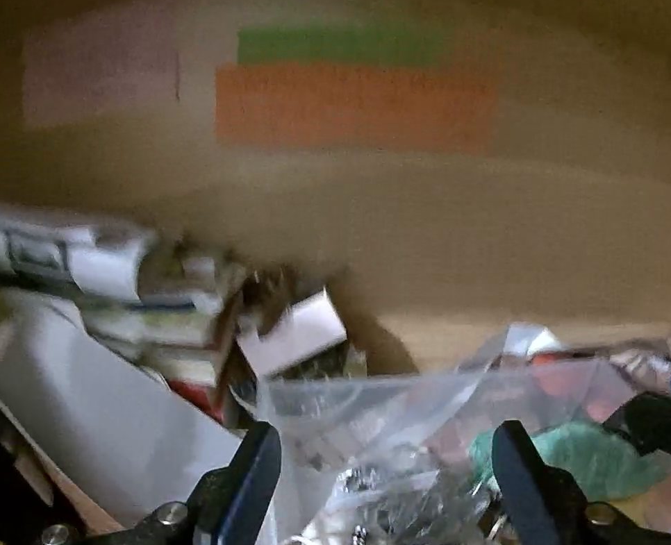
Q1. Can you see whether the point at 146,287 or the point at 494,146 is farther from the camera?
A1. point at 494,146

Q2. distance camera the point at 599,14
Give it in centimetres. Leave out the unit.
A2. 25.1

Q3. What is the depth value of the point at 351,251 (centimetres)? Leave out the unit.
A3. 34.7

